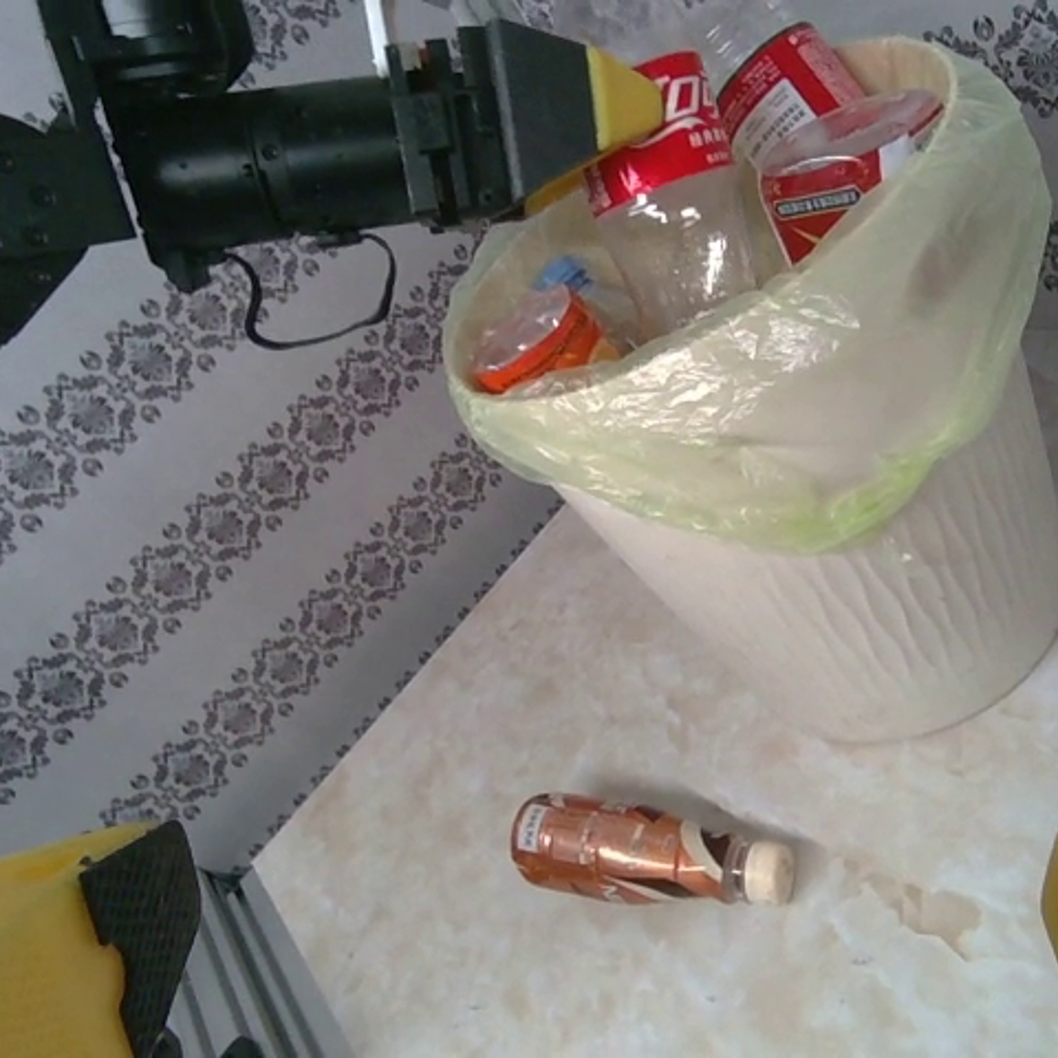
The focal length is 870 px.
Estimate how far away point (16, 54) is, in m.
0.59
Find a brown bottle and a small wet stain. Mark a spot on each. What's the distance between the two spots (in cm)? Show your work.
Brown bottle: pixel (638, 849), depth ≈ 48.2 cm
Small wet stain: pixel (935, 909), depth ≈ 42.7 cm
Difference in the image plane ≈ 14.6 cm
Depth difference = 48.2 − 42.7 = 5.5 cm
Distance = √(difference in the image plane² + depth difference²) = √(14.6² + 5.5²) = 15.6 cm
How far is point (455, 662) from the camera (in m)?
0.78
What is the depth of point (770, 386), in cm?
29.6
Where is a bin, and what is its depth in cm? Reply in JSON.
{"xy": [858, 596], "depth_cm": 40.0}
